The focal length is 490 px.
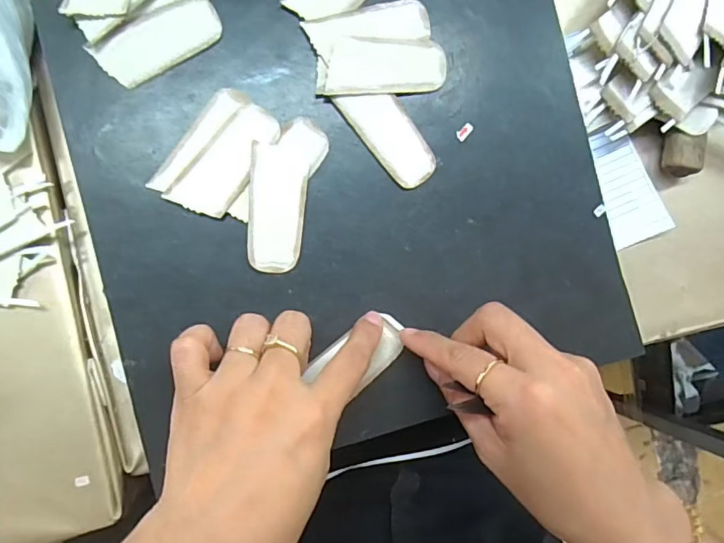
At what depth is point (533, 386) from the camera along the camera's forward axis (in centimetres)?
21.9

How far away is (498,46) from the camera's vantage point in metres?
0.302

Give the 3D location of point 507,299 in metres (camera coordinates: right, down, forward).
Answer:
(0.089, 0.017, 0.301)

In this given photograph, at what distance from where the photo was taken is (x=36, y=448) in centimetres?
28.3

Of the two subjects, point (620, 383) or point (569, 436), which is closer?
point (569, 436)

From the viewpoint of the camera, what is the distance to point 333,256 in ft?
0.952

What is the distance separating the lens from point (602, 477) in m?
0.221

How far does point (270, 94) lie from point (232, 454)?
197 mm

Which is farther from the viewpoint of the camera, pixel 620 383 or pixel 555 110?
pixel 620 383

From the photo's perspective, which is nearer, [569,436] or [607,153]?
[569,436]

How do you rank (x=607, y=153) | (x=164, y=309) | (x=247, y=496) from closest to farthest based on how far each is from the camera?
(x=247, y=496) < (x=164, y=309) < (x=607, y=153)

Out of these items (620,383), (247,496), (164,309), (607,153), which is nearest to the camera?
(247,496)

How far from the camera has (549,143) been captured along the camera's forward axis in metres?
0.305

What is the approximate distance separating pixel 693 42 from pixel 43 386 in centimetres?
43.1

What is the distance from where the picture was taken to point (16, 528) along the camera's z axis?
28.1 centimetres

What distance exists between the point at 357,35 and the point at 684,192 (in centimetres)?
24.5

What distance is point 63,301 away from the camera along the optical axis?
0.957 ft

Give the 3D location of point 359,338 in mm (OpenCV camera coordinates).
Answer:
(-1, 35, 262)

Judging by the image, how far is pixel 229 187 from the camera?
28.0 centimetres

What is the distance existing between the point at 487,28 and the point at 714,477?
130.5cm

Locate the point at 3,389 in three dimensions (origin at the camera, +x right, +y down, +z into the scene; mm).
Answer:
(-205, 68, 282)

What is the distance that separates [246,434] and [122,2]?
24.0cm

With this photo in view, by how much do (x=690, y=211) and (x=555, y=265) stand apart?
116mm
